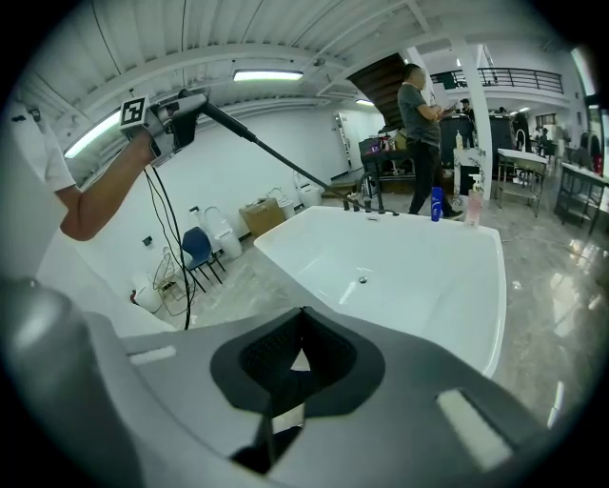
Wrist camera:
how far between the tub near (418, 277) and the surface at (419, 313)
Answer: 22 centimeters
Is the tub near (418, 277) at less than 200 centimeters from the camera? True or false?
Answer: True
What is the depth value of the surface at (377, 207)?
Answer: 232 centimeters
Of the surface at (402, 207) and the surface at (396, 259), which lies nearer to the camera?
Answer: The surface at (396, 259)
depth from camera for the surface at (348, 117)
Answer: 396 centimeters
